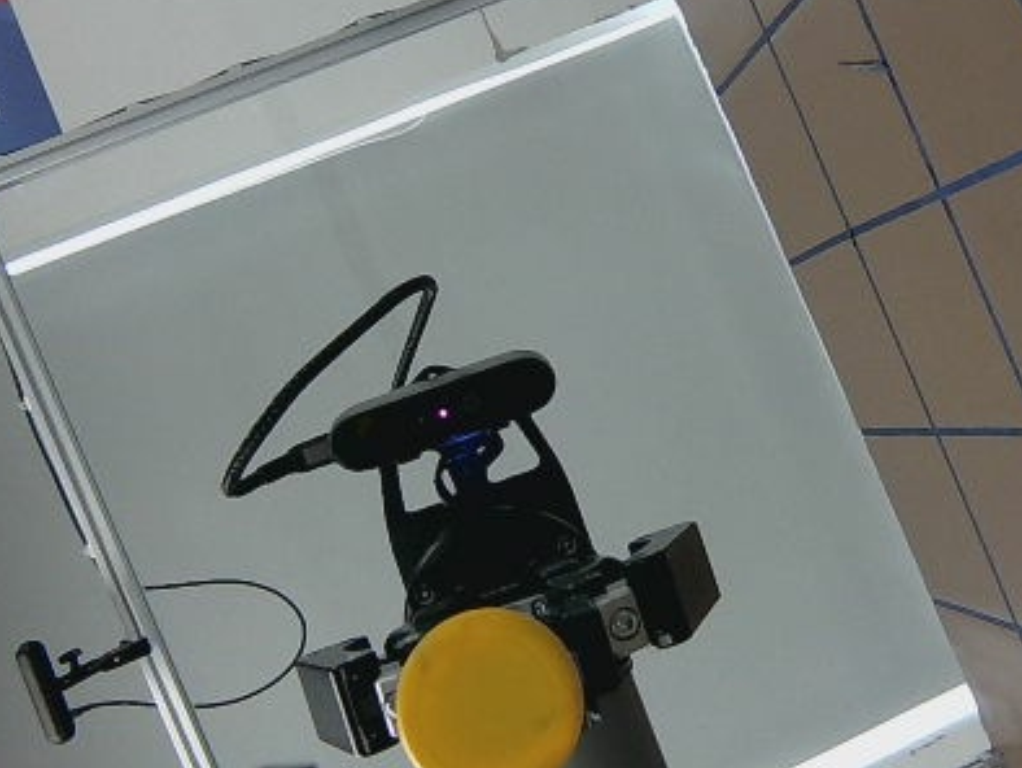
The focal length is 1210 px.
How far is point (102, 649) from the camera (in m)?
1.721
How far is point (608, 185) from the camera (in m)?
2.570
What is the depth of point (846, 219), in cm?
133.5
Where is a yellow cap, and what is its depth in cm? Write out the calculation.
Pixel: (488, 686)
Endpoints: (398, 704), (582, 704)
Size in pixels = 582 - 398 = 184 px
Actual size: about 3.8 cm
Depth = focal length * actual size / size in pixels = 1210 * 3.8 / 184 = 25.0 cm
